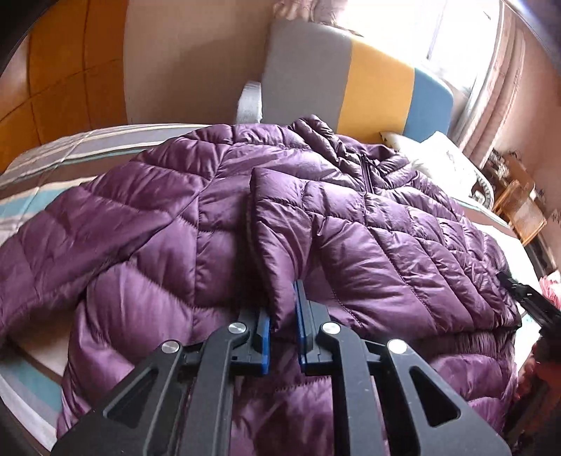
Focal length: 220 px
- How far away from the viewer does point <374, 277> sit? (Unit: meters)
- around 0.117 meters
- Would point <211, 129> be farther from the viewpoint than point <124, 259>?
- yes
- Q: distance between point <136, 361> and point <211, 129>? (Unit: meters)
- around 0.221 meters
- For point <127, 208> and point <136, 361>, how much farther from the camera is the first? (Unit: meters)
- around 0.061 meters
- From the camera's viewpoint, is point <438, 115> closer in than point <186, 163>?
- no
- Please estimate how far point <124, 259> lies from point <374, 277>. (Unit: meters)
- around 0.153 meters
